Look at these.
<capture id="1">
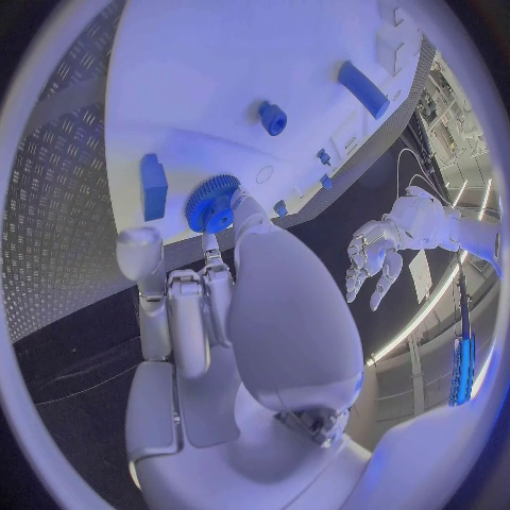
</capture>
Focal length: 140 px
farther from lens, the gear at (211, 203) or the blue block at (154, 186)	gear
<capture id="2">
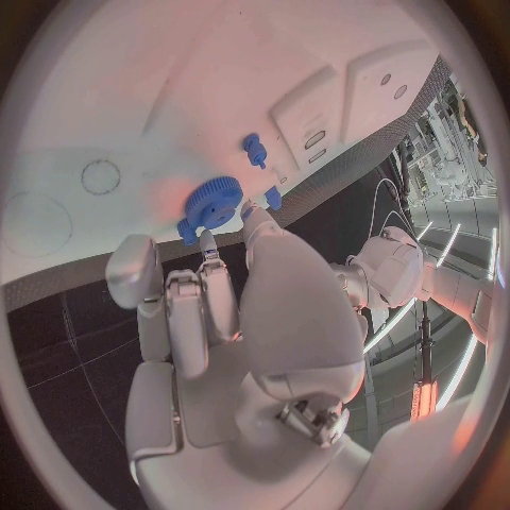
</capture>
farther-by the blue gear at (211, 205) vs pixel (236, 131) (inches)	1.6
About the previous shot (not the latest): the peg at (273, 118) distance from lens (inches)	2.5
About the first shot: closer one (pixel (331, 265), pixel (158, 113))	pixel (158, 113)
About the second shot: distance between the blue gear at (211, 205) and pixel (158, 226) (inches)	2.5
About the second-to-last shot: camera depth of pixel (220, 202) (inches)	4.7
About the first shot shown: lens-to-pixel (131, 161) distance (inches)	2.3
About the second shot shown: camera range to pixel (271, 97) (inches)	2.7
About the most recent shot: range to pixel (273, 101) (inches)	2.8
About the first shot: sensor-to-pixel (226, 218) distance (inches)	5.4
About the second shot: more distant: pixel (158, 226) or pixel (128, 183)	pixel (158, 226)
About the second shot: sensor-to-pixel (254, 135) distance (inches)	3.7
